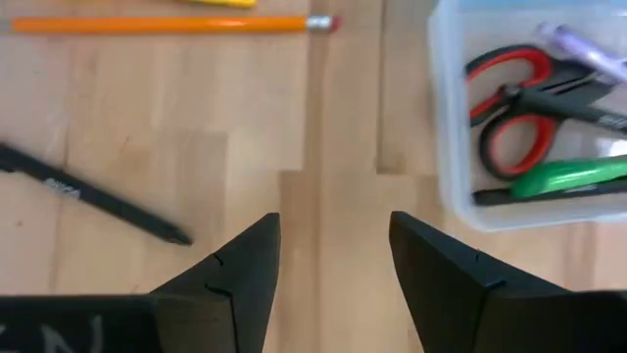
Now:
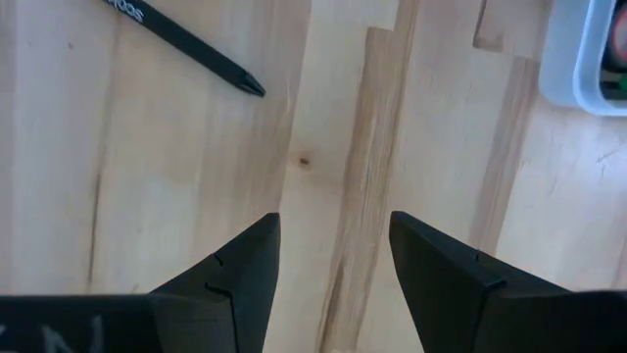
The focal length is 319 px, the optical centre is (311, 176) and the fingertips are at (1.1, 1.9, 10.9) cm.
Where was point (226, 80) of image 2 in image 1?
[156, 236]
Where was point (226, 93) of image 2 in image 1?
[158, 247]
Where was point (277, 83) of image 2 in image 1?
[203, 232]
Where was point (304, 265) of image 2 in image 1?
out of view
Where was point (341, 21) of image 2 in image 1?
[254, 170]
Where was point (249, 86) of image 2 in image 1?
[177, 239]
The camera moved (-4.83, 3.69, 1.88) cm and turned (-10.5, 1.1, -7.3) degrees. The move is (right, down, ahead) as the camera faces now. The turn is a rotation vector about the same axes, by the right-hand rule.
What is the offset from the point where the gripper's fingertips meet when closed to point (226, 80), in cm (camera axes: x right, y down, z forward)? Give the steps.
In image 1: (156, 236)
Lens distortion: small
Corrected for the turn = (156, 236) rotated by (10.5, -1.1, 7.3) degrees = (148, 157)
Parallax in x = 148 - 226 = -78 px
Pixels from centre = 148 - 311 = -163 px
Depth = (focal length * move right - pixels from centre * move ahead) / parallax = (319 * (-4.83) - (-163) * 1.88) / (-78) = (-1540.77 - (-306.44)) / (-78) = -1234.33 / (-78) = 15.8 cm
Right of the camera = (x - centre x) * depth / focal length = (226 - 311) * 15.8 / 319 = -4.2 cm
Down from the camera = (y - centre y) * depth / focal length = (80 - 176) * 15.8 / 319 = -4.8 cm
From the fingertips = (right, down, depth) - fingertips = (-4.2, -4.8, 15.8) - (1.1, 1.9, 10.9) = (-5.3, -6.7, 4.9) cm
Between the fingers? no
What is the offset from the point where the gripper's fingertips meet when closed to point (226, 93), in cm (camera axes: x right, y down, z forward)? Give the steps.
In image 1: (158, 247)
Lens distortion: small
Corrected for the turn = (158, 247) rotated by (10.5, -1.1, 7.3) degrees = (149, 168)
Parallax in x = 149 - 226 = -77 px
Pixels from centre = 149 - 311 = -162 px
Depth = (focal length * move right - pixels from centre * move ahead) / parallax = (319 * (-4.83) - (-162) * 1.88) / (-77) = (-1540.77 - (-304.56)) / (-77) = -1236.21 / (-77) = 16.1 cm
Right of the camera = (x - centre x) * depth / focal length = (226 - 311) * 16.1 / 319 = -4.3 cm
Down from the camera = (y - centre y) * depth / focal length = (93 - 176) * 16.1 / 319 = -4.2 cm
From the fingertips = (right, down, depth) - fingertips = (-4.3, -4.2, 16.1) - (1.1, 1.9, 10.9) = (-5.4, -6.1, 5.2) cm
Between the fingers? no
